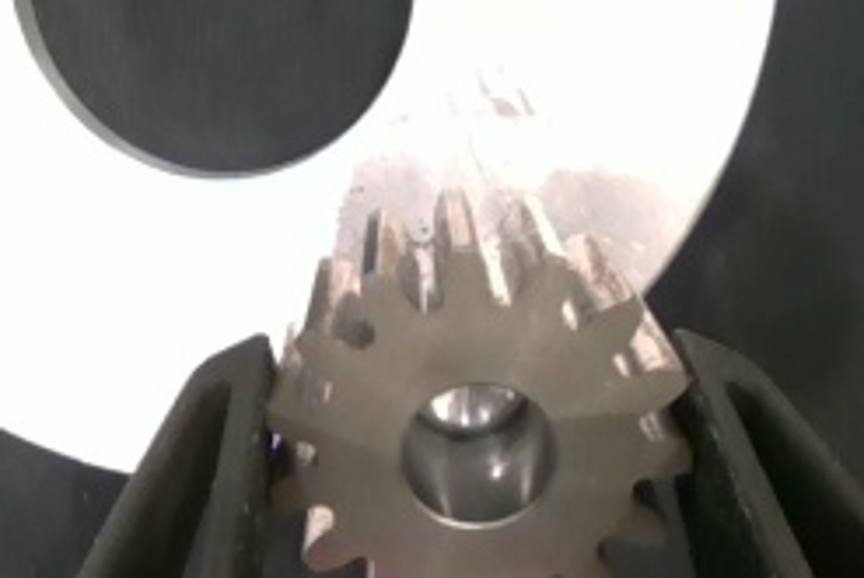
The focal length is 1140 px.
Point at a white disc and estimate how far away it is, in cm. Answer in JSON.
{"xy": [47, 267], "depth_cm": 15.7}
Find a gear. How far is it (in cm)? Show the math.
Position in the image: (480, 376)
Endpoints: (285, 363), (680, 471)
Apparent span = √((680 − 285)² + (471 − 363)²) = 409 px
True span ≈ 3.9 cm
Distance = focal length × true span ÷ apparent span = 1140 × 3.9 ÷ 409 = 10.9 cm
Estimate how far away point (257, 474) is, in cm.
9.9
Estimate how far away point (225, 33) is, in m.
0.148
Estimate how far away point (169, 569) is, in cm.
9.2
